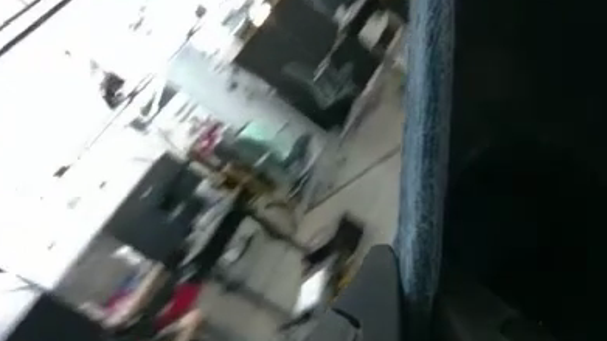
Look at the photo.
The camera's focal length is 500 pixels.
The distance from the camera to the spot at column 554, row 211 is 15.6 cm.
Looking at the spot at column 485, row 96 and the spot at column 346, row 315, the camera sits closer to the spot at column 346, row 315.
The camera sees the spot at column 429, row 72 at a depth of 8.5 cm.
